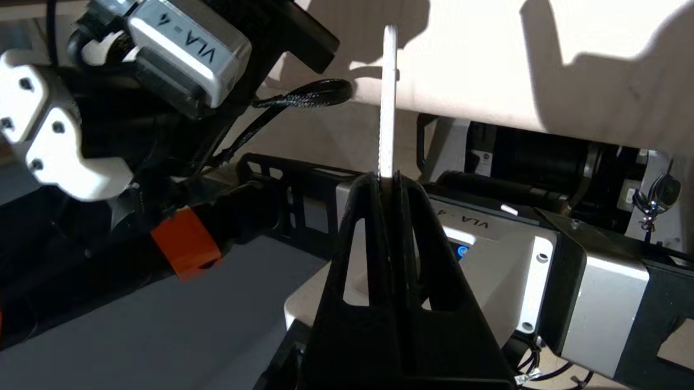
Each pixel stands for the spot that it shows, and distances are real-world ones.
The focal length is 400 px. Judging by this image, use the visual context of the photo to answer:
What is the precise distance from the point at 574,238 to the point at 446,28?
0.251 m

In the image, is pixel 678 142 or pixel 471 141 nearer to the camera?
pixel 678 142

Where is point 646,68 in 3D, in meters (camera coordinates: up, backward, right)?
(0.068, -0.212, 0.162)

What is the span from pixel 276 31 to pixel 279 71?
0.552 feet

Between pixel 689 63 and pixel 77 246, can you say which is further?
pixel 77 246

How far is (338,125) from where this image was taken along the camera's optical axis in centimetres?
140.3

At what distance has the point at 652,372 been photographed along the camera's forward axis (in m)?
0.370

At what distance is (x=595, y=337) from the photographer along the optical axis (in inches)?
15.38

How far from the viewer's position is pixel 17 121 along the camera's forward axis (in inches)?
7.59

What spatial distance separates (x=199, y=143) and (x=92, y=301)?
243mm

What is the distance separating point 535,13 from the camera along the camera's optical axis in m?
0.235

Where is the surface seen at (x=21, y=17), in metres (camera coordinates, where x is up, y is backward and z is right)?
(0.897, -2.035, -1.635)

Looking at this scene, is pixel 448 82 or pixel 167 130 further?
pixel 448 82

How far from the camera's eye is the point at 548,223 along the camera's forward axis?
0.421 metres

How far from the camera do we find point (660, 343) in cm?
35.6

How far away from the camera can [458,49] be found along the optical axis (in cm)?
27.5

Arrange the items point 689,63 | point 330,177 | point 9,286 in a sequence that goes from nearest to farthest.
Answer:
point 689,63 → point 9,286 → point 330,177

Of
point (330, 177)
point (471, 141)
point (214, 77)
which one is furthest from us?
point (471, 141)

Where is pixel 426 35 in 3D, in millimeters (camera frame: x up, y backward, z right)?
(114, -286, 57)

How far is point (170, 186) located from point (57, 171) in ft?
0.311

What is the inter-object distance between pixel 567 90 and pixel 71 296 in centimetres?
43.7

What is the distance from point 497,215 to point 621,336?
0.163m

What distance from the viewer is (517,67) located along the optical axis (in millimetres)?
255
